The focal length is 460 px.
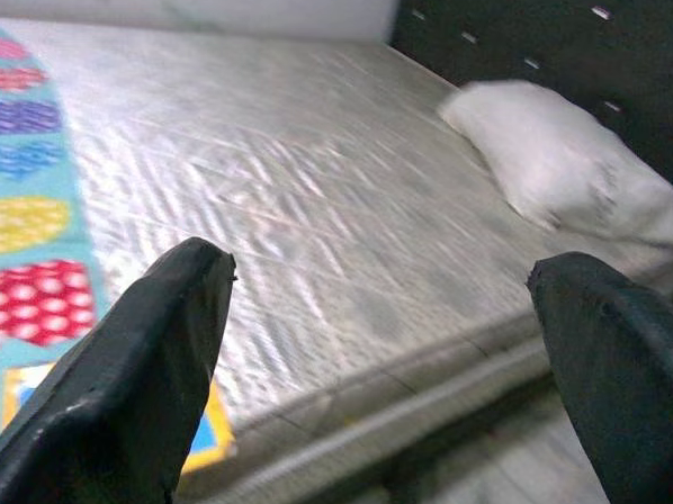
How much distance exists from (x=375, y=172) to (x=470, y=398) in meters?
0.49

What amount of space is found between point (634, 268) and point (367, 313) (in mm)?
590

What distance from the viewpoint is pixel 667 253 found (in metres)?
0.95

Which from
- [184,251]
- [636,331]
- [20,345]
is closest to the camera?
[636,331]

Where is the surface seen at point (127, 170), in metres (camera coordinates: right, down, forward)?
(-0.347, -0.136, 0.764)

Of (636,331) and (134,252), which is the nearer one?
(636,331)

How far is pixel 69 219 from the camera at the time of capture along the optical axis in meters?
0.64

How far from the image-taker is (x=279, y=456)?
0.50 m

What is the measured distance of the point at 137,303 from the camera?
7.2cm

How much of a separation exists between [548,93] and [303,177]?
735 millimetres

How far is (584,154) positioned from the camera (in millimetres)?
918

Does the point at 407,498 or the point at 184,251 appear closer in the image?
the point at 184,251

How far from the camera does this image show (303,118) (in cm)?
107.9

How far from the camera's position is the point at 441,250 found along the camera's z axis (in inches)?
31.12

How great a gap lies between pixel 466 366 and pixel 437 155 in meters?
0.60

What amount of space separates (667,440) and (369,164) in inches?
36.77

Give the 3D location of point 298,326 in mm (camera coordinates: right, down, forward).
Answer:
(-48, 95, 588)

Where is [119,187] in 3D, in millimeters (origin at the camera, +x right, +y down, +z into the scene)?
(-341, -102, 725)

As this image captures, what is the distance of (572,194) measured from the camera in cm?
89.4

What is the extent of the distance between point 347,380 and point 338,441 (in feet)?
0.26

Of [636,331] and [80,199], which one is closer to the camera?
[636,331]

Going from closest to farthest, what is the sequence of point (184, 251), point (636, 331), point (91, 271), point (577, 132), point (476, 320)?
point (636, 331)
point (184, 251)
point (91, 271)
point (476, 320)
point (577, 132)

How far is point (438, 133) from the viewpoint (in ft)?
3.96
